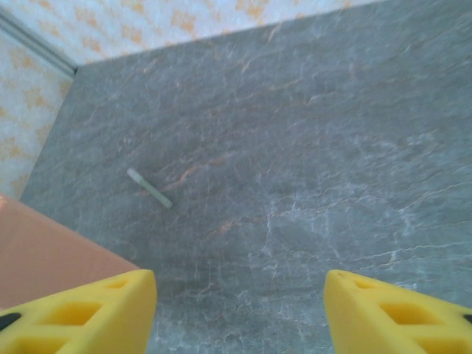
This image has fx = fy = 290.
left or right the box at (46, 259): left
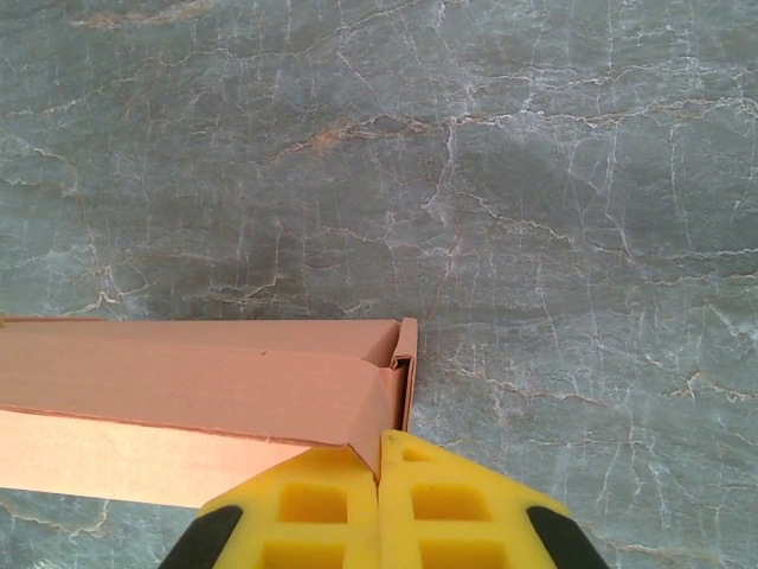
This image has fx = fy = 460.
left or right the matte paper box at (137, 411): left
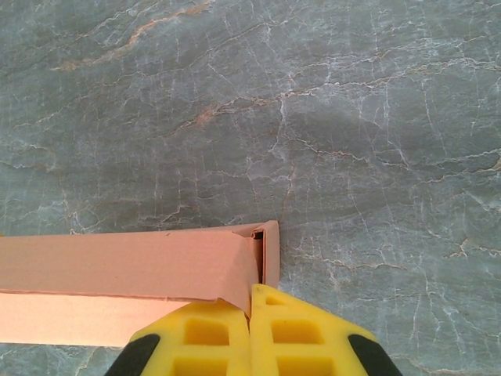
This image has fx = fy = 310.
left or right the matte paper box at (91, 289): left
